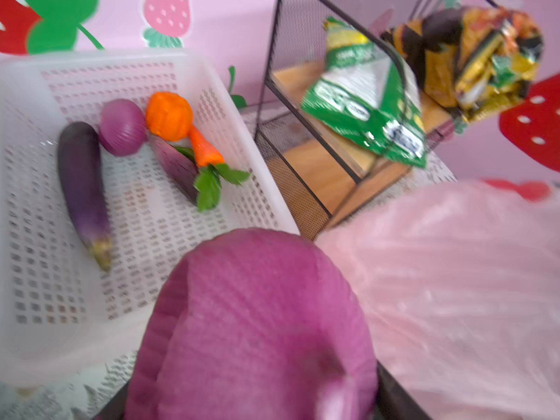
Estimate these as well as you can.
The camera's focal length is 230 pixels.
After mirroring the image left-to-right, would the eggplant @ 79,159 sit to the right or left of the orange pumpkin @ 168,108?

right

Cropping steadily from the right border, which object starts losing pixels first: the carrot @ 207,156 or the eggplant @ 79,159?

the carrot

Swinging the camera left or right: which one points it more away from the orange pumpkin @ 168,108?

right

